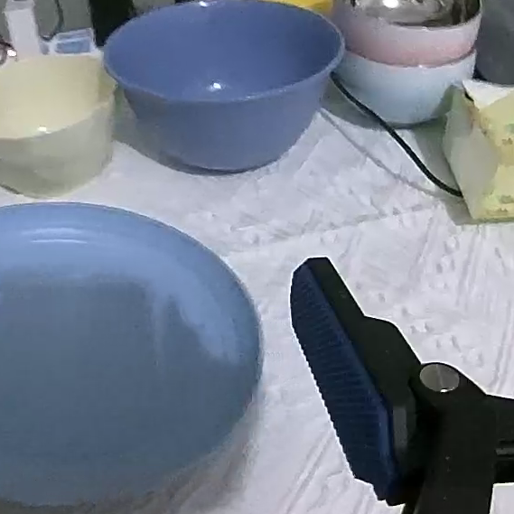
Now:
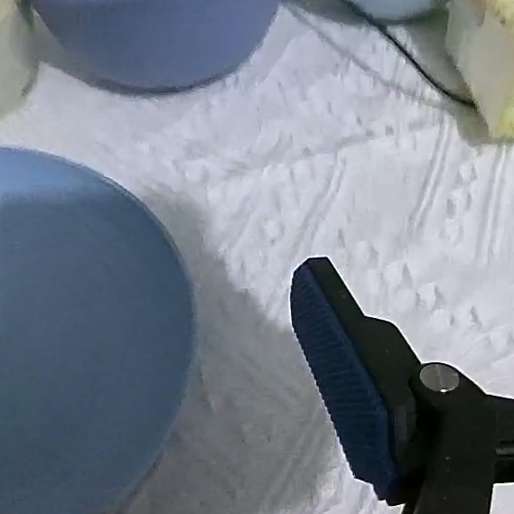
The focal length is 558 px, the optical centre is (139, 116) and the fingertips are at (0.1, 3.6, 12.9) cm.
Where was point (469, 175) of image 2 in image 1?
[454, 245]
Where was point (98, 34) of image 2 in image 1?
[175, 124]
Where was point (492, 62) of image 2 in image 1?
[476, 162]
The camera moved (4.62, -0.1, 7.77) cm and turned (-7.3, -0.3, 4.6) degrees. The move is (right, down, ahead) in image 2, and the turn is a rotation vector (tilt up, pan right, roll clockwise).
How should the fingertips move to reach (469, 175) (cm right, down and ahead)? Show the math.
Same point in image 1: (454, 245)
Lens distortion: too large to triangulate
Depth by eye ≈ 21.5 cm
Right of the camera ≈ 14.6 cm
Down from the camera ≈ 2.6 cm
From the fingertips = (right, down, depth) - fingertips = (14.6, 2.6, 21.5) - (0.1, 3.6, 12.9) = (14.5, -1.0, 8.6) cm
Between the fingers? no
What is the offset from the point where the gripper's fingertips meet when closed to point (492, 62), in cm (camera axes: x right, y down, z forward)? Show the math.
Same point in image 1: (476, 162)
Lens distortion: too large to triangulate
Depth by eye ≈ 21.5 cm
Right of the camera ≈ 16.0 cm
Down from the camera ≈ -2.4 cm
From the fingertips = (right, down, depth) - fingertips = (16.0, -2.4, 21.5) - (0.1, 3.6, 12.9) = (15.9, -6.0, 8.6) cm
Between the fingers? no
